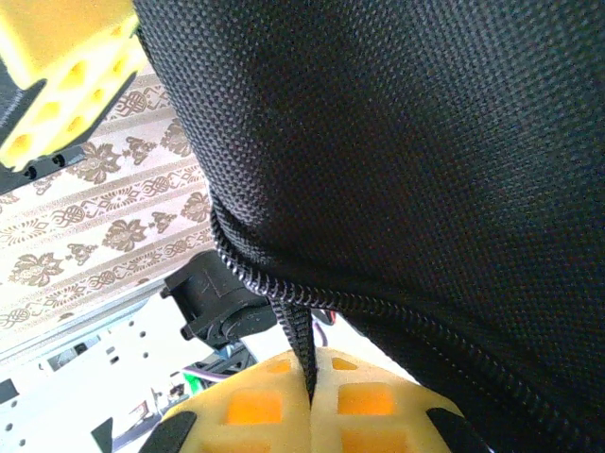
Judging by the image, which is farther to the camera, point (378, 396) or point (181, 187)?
point (181, 187)

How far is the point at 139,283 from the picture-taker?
27.40 inches

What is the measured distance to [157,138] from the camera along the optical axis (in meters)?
0.570

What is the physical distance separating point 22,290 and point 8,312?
1.79 inches

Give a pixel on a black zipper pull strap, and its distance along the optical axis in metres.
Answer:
[298, 335], 0.081 metres

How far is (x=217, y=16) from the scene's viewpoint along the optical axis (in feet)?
0.228

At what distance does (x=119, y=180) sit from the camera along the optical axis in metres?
0.569

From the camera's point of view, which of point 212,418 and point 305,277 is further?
point 305,277

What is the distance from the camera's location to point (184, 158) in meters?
0.615

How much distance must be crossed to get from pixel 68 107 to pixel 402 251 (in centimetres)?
9.4

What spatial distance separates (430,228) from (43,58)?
9.0cm

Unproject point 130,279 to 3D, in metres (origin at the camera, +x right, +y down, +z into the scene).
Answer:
(-0.322, 0.099, 0.679)

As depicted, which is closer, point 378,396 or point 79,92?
point 378,396

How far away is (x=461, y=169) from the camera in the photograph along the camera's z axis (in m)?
0.080

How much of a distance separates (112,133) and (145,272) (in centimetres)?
27.5

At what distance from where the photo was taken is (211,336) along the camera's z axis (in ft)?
1.064

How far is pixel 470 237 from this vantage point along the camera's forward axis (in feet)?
0.273

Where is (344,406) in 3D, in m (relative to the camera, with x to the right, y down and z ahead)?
(0.007, 0.034, 0.069)
